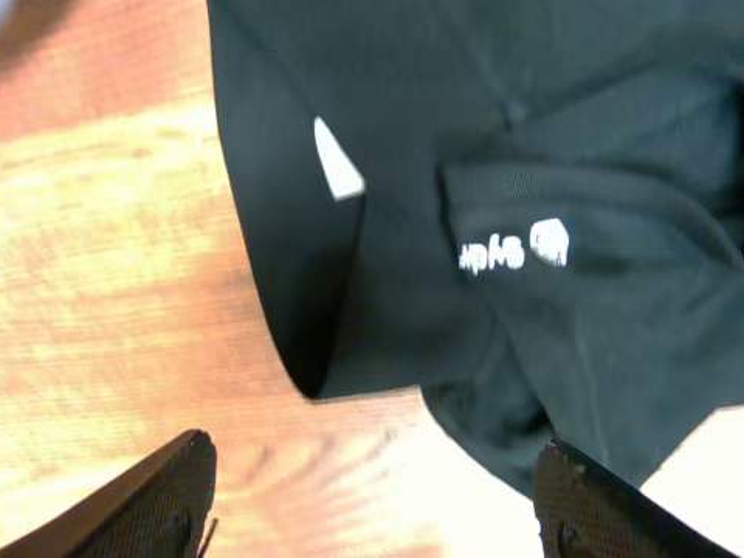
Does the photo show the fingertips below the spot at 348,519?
no
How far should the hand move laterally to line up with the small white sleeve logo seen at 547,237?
right: 0.069 m
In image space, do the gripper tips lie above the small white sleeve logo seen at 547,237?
no
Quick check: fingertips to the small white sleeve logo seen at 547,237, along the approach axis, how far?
approximately 0.120 m
